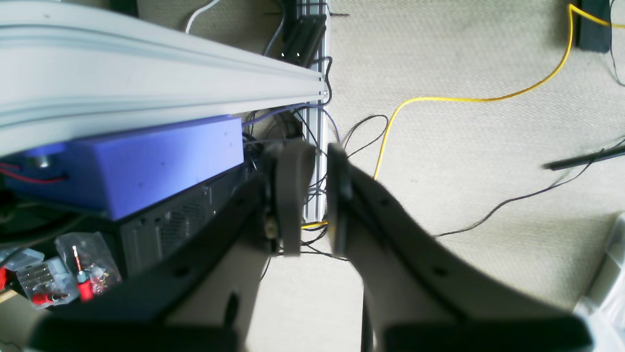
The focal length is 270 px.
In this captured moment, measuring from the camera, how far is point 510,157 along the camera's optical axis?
26.93 inches

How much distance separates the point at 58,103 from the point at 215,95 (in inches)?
4.32

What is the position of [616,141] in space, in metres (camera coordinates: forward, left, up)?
(0.624, -0.725, 0.084)

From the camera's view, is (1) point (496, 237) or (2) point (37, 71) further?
(1) point (496, 237)

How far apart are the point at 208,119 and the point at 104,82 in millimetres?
75

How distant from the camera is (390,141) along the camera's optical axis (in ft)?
2.410

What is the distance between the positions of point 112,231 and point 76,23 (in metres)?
0.328

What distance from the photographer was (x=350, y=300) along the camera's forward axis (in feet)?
2.993

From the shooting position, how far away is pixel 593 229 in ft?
2.284

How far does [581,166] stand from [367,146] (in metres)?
0.529

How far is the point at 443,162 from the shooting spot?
2.370ft

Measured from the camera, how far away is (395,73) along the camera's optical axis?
0.678m

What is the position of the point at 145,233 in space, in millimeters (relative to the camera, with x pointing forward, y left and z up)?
(402, 252, -87)

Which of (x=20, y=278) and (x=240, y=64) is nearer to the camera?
(x=240, y=64)

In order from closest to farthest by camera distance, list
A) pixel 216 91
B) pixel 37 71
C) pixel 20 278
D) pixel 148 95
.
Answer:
1. pixel 37 71
2. pixel 148 95
3. pixel 216 91
4. pixel 20 278

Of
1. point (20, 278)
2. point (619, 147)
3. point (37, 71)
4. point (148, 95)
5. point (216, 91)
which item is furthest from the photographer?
point (619, 147)

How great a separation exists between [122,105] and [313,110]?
1.846 feet

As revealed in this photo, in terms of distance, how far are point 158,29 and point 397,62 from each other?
623 mm

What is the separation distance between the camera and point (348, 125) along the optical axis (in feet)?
2.443

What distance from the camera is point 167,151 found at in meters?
0.161

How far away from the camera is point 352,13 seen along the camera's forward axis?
2.151ft

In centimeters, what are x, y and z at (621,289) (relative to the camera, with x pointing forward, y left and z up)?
(69.7, -82.6, -30.3)

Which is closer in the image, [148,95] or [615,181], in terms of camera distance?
[148,95]
